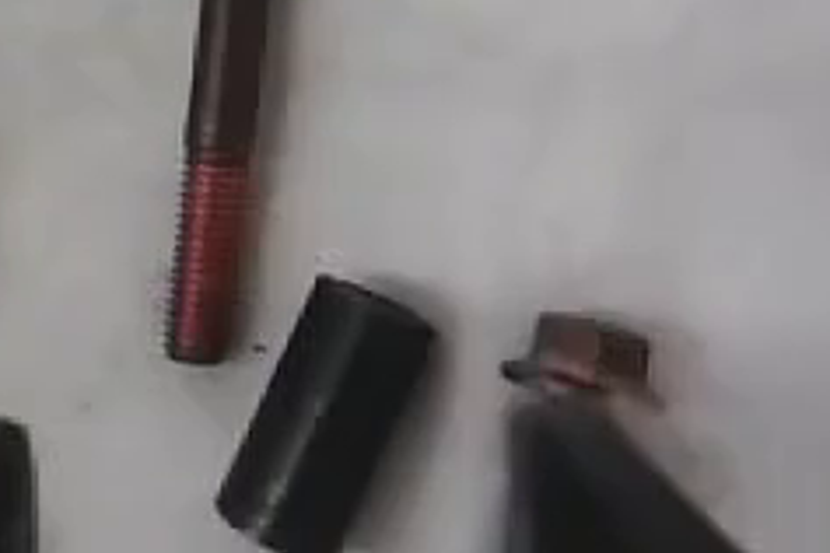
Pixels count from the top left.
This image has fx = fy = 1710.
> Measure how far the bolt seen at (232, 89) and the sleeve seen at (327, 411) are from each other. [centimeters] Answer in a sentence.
The Euclidean distance from the bolt seen at (232, 89) to the sleeve seen at (327, 411) measures 4.5 centimetres.
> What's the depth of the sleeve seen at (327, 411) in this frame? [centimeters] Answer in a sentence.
The sleeve seen at (327, 411) sits 21.7 centimetres from the camera.
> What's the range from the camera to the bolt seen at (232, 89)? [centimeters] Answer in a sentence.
Relative to the camera, the bolt seen at (232, 89) sits at a depth of 23.4 centimetres.
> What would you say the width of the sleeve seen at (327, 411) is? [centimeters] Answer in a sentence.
Side to side, the width of the sleeve seen at (327, 411) is about 1.7 centimetres.
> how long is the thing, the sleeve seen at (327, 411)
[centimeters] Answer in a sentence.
Along its longest axis, the sleeve seen at (327, 411) measures 3.5 centimetres.
